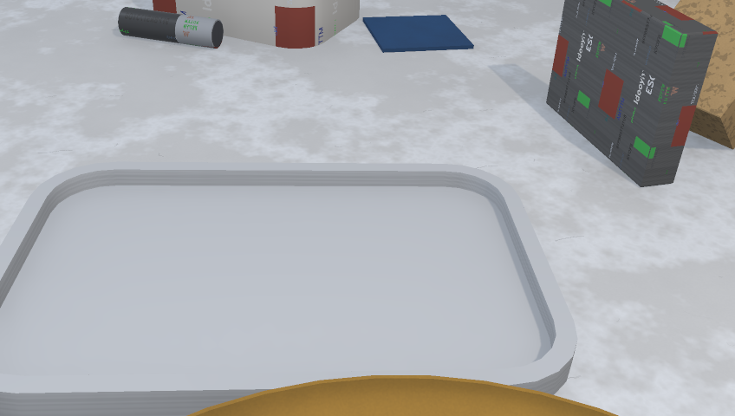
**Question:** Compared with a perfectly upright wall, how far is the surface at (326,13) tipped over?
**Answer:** 0 deg.

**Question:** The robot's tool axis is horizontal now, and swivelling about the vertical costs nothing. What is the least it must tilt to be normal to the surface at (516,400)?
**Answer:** 21 deg.

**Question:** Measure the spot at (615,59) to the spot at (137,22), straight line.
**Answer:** 0.294 m.

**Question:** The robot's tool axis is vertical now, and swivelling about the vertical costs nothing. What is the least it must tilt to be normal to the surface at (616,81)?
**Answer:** 90 deg.

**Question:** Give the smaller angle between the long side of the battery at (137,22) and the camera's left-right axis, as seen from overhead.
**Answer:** 15 deg.

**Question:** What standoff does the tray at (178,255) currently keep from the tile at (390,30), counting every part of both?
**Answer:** 0.166 m.

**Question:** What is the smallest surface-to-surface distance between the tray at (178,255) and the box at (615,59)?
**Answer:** 0.069 m.

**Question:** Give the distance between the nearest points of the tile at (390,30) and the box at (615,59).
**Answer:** 0.089 m.

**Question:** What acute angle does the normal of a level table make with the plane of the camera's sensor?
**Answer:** 32 deg.

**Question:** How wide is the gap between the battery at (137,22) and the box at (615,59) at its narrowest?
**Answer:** 0.208 m.

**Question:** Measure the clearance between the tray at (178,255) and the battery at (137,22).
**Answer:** 0.161 m.

